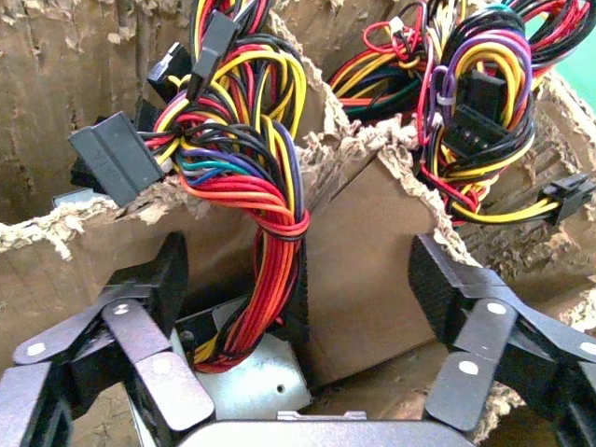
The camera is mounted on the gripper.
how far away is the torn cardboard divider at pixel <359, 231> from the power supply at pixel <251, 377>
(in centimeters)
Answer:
Around 9.9 centimeters.
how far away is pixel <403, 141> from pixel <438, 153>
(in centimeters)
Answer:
Around 1.4 centimeters.
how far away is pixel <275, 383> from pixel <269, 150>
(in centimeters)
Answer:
Around 13.9 centimeters.
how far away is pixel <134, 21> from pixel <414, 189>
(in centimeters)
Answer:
Around 12.8 centimeters.
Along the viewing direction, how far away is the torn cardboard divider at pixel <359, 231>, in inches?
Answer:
Looks like 7.0 inches.
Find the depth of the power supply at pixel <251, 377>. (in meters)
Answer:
Somewhere near 0.212 meters.
